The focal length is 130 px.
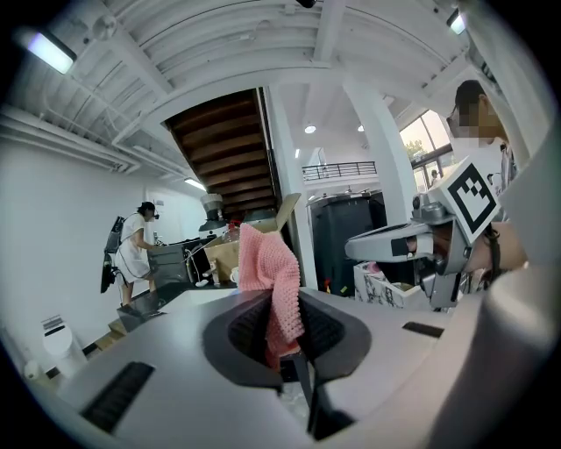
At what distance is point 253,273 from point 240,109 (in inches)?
80.78

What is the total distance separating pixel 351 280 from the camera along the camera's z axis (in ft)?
3.536

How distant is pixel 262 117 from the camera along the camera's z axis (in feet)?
5.137

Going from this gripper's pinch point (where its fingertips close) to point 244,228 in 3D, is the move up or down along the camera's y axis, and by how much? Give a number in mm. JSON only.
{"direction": "up", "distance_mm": 50}

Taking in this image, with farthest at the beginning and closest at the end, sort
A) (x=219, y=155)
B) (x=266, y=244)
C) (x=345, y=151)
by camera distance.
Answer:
(x=345, y=151), (x=219, y=155), (x=266, y=244)

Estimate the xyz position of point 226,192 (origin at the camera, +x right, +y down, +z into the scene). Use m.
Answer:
(-1.096, -0.640, 2.485)

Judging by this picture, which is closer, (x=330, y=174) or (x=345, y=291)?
(x=345, y=291)

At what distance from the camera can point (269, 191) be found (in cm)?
272.6

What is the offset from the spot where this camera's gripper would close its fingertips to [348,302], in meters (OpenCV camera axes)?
(0.034, -0.004, -0.039)

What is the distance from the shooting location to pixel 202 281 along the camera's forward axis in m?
0.792

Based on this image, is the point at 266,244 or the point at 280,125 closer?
the point at 266,244

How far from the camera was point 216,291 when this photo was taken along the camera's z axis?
2.358ft

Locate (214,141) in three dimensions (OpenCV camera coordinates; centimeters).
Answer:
(-102.7, -126.8, 170.1)

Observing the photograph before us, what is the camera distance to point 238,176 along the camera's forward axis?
88.24 inches

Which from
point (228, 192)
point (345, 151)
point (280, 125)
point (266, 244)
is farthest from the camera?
point (345, 151)

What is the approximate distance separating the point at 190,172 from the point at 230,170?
139.1cm

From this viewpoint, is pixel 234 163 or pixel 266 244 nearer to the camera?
pixel 266 244

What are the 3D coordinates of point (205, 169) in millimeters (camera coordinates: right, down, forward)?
(-1311, -948, 2005)

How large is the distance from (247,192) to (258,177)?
458 mm

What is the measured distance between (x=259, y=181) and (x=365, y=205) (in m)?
1.933

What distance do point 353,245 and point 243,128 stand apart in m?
2.081

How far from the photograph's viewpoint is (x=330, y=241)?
1.119 metres

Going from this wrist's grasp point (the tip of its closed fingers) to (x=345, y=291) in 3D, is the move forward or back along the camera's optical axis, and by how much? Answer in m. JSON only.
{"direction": "forward", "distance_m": 0.962}

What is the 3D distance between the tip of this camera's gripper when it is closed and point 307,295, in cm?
2.4

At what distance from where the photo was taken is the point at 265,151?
1926 mm

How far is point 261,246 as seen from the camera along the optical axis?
114 millimetres

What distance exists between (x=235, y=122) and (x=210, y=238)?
1620 mm
